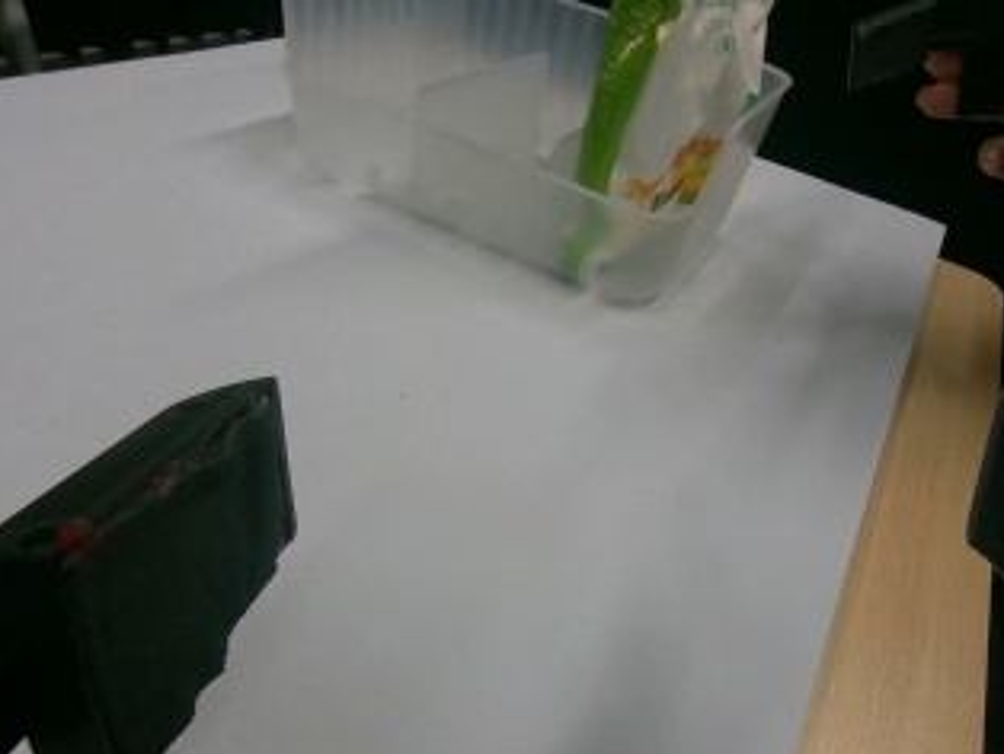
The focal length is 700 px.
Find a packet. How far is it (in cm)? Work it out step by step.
Pixel: (682, 68)
Edge pixels: (598, 80), (739, 112)
Span in the image = sqrt((739 - 598)^2 + (112 - 80)^2) = 145 px
Actual span: about 6.4 cm
Distance from the camera = focal length * actual span / span in the image = 700 * 6.4 / 145 = 30.9 cm
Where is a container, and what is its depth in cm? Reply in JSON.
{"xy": [439, 84], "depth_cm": 33.5}
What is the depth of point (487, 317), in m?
0.30
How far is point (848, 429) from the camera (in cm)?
28.9
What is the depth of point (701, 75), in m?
0.30
